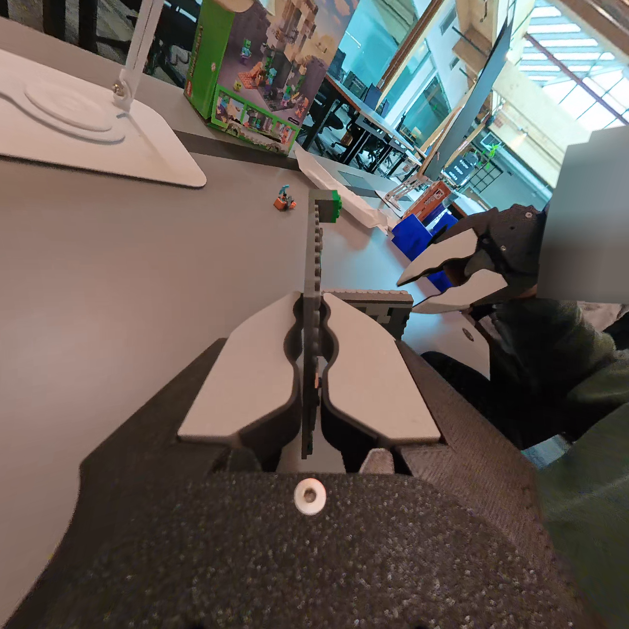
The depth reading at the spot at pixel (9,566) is 10 cm.
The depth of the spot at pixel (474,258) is 29 cm.
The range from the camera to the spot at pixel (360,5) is 468 cm.
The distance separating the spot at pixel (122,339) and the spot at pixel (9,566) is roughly 11 cm.
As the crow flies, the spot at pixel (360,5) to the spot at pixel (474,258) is 700 cm.
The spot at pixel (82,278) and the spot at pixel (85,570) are 20 cm apart.
